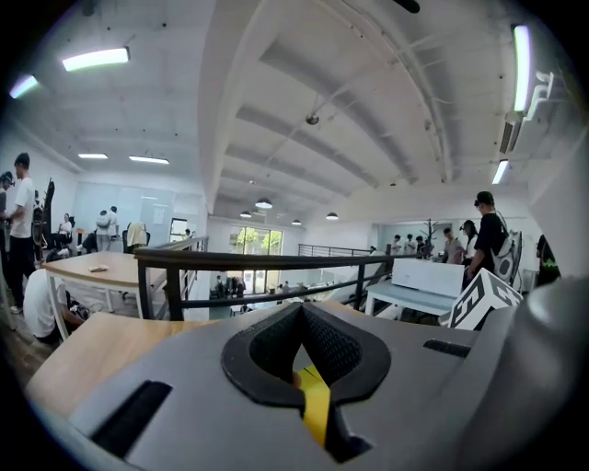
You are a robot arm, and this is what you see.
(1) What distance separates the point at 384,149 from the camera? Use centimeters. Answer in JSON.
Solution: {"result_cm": 271.9}
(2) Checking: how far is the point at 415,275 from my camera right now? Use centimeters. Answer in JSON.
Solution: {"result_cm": 97.3}
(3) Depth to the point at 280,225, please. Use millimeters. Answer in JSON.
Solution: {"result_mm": 6844}
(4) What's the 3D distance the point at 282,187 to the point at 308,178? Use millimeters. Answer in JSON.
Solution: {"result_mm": 1292}
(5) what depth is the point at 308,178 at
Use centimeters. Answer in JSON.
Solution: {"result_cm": 494.0}
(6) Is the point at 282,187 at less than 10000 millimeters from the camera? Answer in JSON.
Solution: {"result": true}
